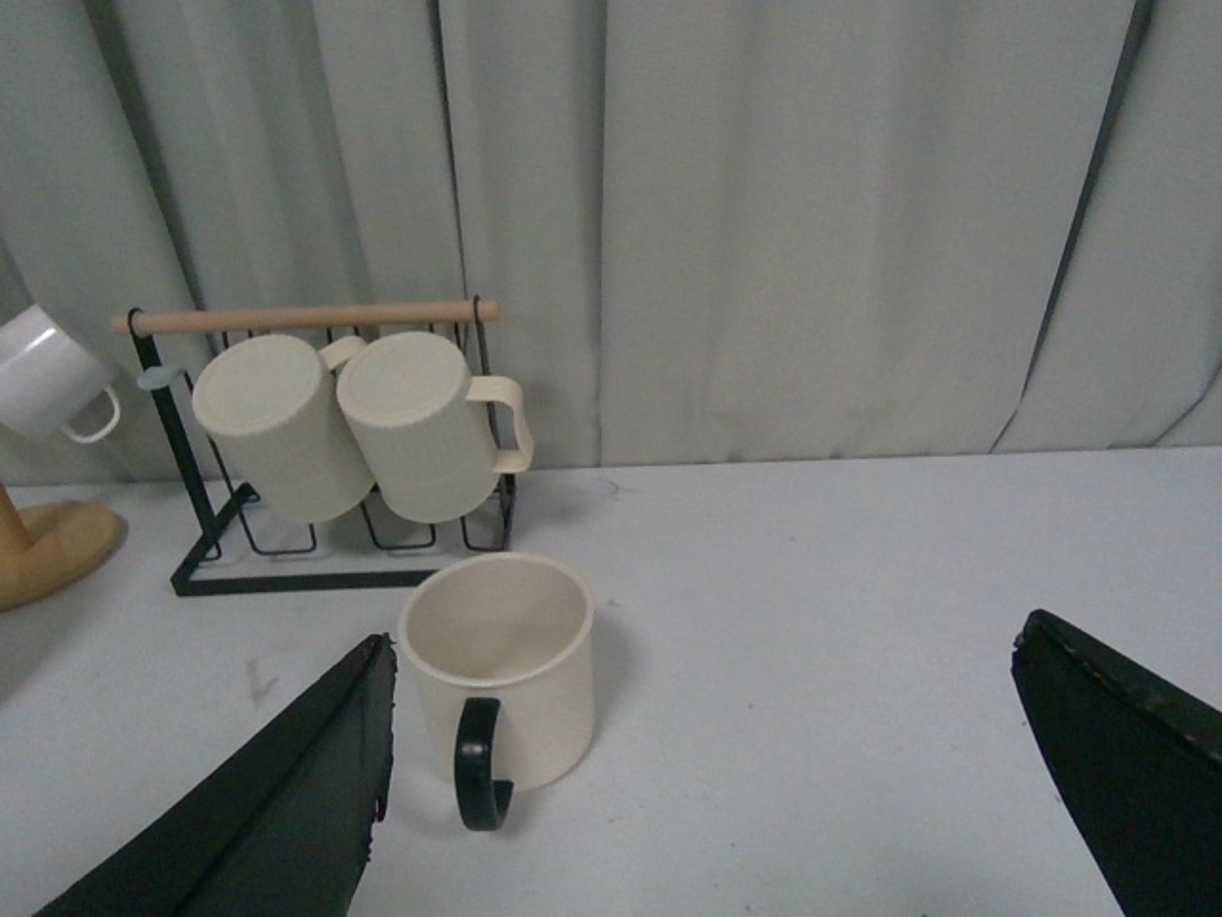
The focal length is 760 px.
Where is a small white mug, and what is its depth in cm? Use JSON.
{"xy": [264, 405], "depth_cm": 42.5}
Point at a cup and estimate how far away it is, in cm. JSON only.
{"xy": [493, 631], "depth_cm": 43.0}
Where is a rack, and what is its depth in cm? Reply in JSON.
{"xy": [464, 316], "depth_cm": 48.6}
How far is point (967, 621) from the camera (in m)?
0.48
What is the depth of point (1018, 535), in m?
0.56
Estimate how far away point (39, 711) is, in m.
0.44
